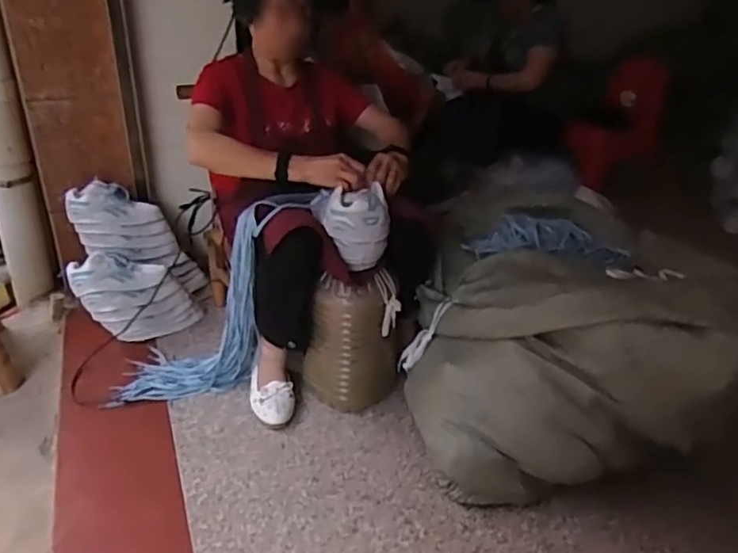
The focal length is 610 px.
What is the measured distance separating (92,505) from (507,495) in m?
0.76

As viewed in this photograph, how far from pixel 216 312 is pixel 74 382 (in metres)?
0.39

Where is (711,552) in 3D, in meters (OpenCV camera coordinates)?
(0.620, 0.501, 1.072)

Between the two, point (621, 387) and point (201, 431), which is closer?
point (621, 387)

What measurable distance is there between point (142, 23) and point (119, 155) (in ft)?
1.12

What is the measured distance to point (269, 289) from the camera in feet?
4.32

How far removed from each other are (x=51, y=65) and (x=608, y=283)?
1345 mm

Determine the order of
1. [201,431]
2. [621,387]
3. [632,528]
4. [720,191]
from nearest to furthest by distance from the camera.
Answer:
[621,387] → [632,528] → [201,431] → [720,191]

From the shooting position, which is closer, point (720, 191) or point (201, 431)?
point (201, 431)

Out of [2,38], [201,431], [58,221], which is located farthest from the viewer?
[58,221]

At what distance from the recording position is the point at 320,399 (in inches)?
55.12

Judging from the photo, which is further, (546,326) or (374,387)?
(374,387)

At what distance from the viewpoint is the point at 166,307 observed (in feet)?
5.13

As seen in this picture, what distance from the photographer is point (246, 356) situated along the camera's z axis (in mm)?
1420

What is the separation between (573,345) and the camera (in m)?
1.04

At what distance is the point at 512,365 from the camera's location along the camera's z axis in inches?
42.50

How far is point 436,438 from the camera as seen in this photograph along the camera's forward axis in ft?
3.83

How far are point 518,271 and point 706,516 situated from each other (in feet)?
1.90

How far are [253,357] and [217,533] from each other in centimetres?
43.0

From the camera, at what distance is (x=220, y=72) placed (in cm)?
136.2

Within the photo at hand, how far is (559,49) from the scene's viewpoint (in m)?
2.52

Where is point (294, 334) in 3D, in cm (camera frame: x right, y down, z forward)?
(-15.7, 12.4, 131.9)

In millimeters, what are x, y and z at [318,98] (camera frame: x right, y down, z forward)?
(-119, -421, 1465)
